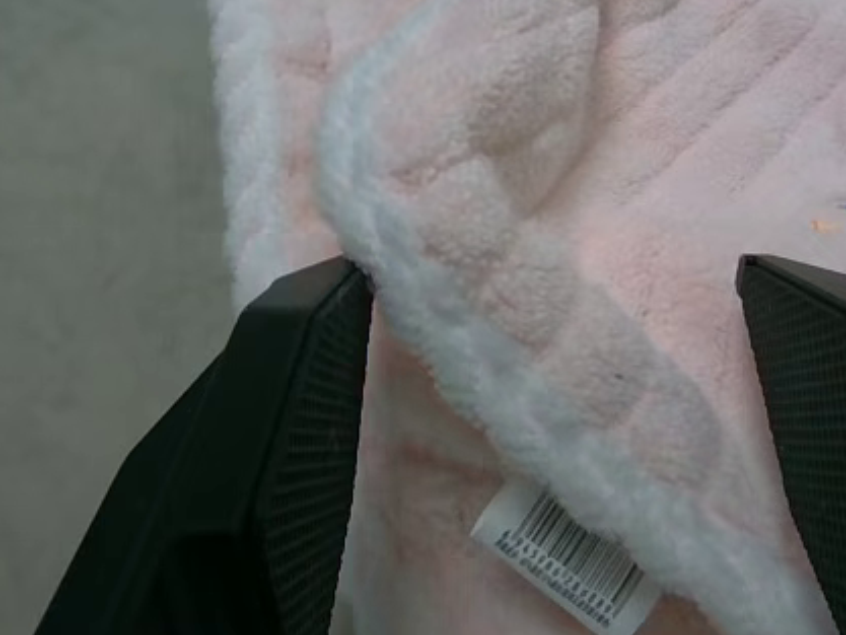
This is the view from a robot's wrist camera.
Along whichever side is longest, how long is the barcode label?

22 mm

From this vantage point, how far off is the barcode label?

90 mm

